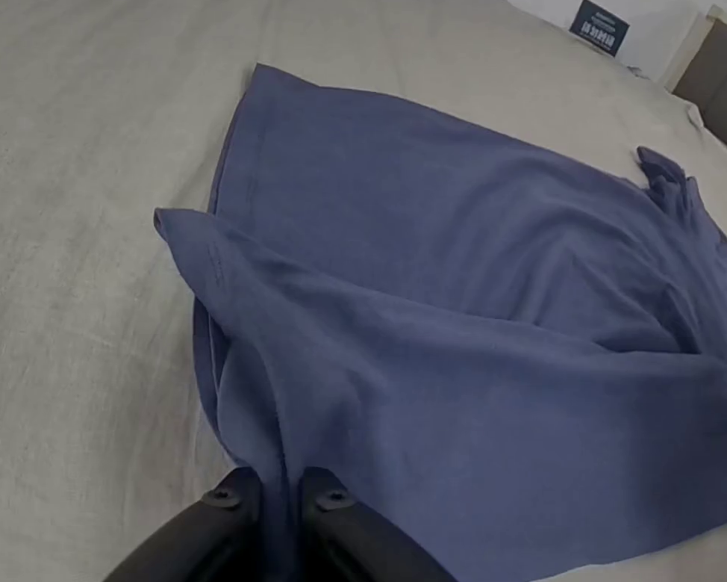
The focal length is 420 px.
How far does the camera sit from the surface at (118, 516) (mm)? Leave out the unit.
130
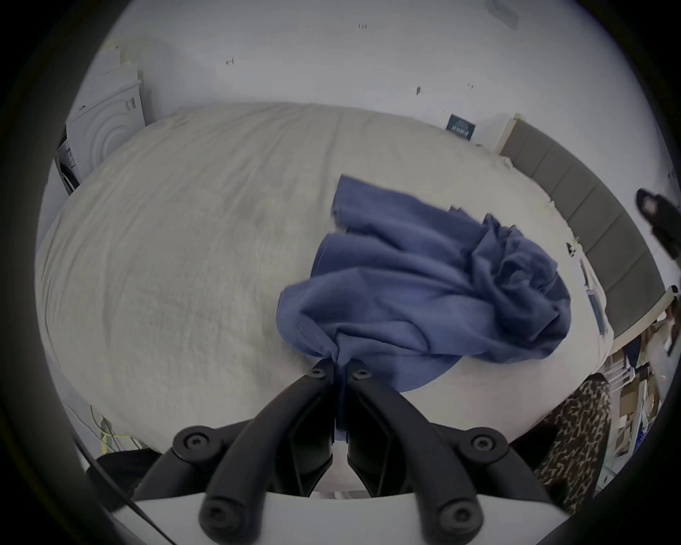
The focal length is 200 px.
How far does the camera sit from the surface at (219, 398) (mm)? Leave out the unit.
118
